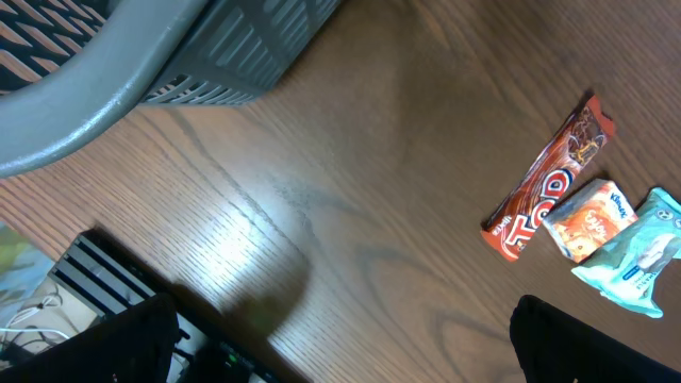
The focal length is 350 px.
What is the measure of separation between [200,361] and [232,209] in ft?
0.53

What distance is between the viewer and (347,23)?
0.34m

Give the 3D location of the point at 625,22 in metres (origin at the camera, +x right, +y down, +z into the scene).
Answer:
(0.284, -0.171, 0.344)

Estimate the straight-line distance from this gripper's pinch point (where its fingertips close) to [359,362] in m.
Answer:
0.33

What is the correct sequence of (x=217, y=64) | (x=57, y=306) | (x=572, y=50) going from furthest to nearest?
1. (x=57, y=306)
2. (x=572, y=50)
3. (x=217, y=64)

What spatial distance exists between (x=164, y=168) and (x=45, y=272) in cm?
17.9

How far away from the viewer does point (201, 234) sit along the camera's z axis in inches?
14.62

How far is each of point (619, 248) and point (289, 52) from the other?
36.9 centimetres

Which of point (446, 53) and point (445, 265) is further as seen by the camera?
point (445, 265)

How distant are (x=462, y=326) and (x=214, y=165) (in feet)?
1.05

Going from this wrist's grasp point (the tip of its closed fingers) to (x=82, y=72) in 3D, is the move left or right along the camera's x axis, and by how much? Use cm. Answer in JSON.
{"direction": "left", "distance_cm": 8.6}

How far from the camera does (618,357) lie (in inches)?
2.43

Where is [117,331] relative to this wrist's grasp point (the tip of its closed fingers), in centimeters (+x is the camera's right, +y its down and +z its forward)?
(-4.6, -0.5, -2.4)

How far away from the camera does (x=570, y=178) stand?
13.30 inches

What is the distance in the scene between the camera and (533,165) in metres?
0.36

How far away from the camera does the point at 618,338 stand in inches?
15.12

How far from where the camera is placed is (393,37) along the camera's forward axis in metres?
0.35

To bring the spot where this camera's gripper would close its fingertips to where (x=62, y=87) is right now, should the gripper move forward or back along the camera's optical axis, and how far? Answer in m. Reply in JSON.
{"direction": "forward", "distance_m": 0.019}

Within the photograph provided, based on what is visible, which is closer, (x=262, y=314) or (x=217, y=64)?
(x=217, y=64)

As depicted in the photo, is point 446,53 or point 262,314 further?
point 262,314

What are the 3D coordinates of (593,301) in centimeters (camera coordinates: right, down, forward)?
(27.7, 12.1, 37.9)

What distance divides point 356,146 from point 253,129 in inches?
4.26

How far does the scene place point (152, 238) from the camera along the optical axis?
37.2 centimetres

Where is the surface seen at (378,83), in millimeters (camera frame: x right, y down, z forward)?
(35, -111, 351)

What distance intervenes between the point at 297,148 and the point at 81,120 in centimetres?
25.0

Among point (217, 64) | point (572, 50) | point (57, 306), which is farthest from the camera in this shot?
point (57, 306)

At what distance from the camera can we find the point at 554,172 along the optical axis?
341 millimetres
